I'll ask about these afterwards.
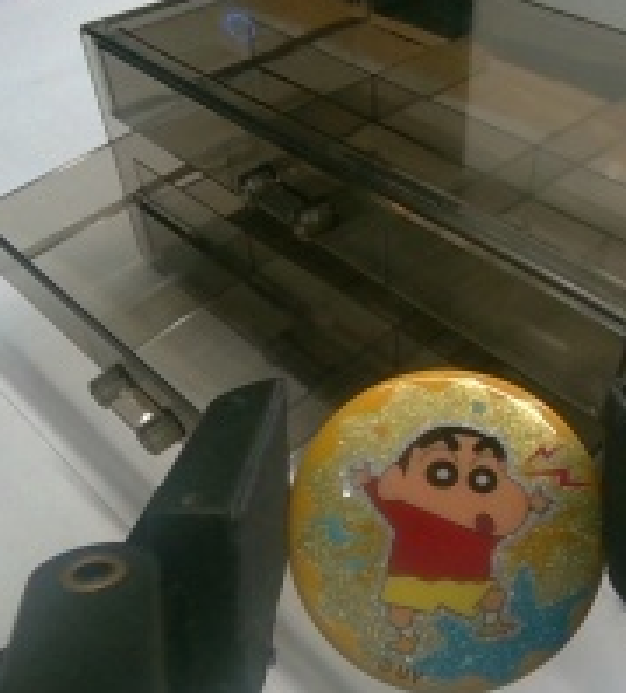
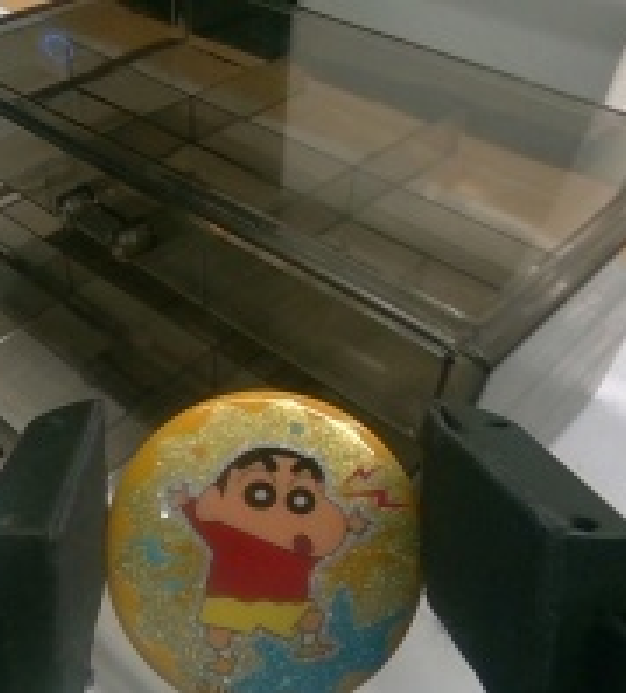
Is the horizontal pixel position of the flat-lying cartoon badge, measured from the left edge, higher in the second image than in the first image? No
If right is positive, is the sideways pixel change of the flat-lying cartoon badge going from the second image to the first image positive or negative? Positive
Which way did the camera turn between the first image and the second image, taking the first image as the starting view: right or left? Right
